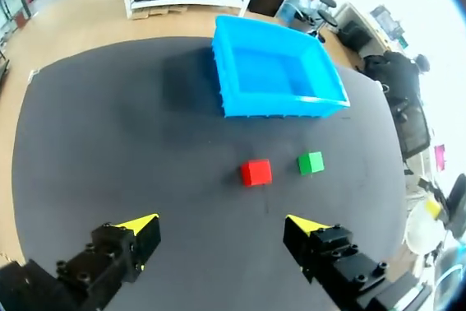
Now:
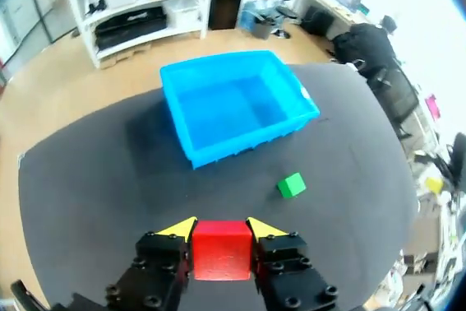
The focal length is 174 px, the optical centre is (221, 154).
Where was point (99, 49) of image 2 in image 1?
[135, 0]
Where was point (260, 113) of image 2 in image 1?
[295, 87]
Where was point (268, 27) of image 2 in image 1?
[306, 26]
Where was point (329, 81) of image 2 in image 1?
[357, 87]
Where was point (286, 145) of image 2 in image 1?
[311, 126]
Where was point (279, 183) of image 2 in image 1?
[299, 157]
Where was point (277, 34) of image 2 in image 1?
[312, 34]
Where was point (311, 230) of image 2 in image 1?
[317, 213]
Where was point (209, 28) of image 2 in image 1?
[249, 9]
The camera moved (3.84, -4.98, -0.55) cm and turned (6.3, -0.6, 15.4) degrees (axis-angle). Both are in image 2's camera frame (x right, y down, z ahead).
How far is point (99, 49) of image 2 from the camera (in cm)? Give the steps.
Match in image 1: (135, 0)
Lens distortion: too large to triangulate
Estimated depth ~ 106.8 cm
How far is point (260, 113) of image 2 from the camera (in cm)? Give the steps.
Match in image 1: (295, 87)
Lens distortion: too large to triangulate
Estimated depth ~ 31.7 cm
